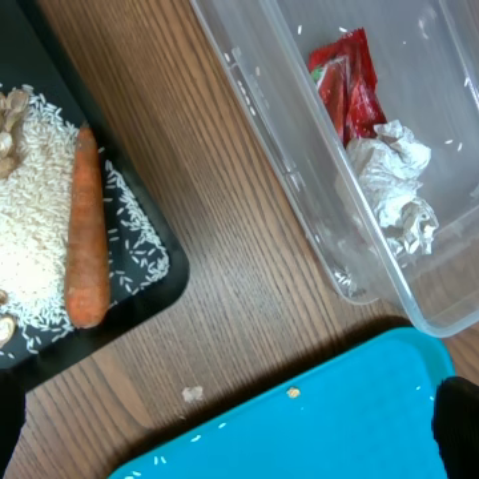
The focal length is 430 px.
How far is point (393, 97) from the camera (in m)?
0.323
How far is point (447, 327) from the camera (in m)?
0.239
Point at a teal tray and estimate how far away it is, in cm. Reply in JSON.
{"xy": [345, 431], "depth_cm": 35.3}
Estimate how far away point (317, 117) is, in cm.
21.2
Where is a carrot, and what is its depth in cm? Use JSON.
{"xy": [88, 284], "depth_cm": 26.3}
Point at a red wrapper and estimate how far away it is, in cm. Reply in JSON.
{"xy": [339, 61], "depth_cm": 29.0}
